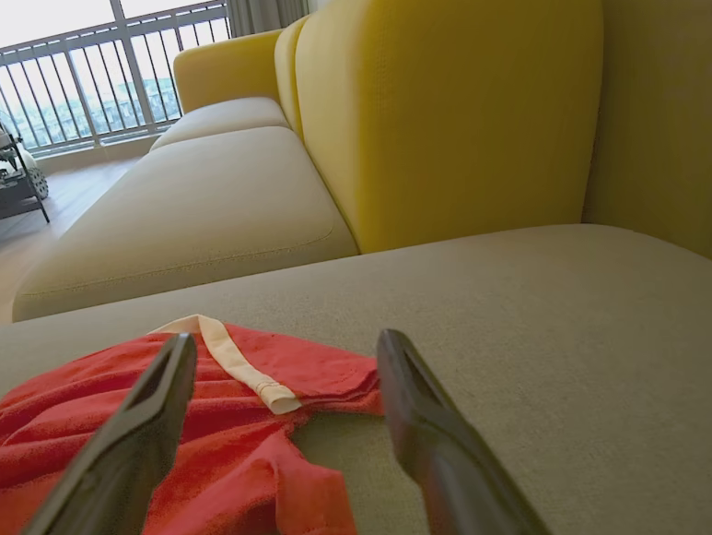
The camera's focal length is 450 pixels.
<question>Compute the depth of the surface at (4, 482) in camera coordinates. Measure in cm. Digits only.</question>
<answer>20.5</answer>
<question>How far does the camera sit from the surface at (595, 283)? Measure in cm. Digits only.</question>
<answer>41.7</answer>
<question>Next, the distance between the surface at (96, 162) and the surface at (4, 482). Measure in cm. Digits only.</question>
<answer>403.7</answer>
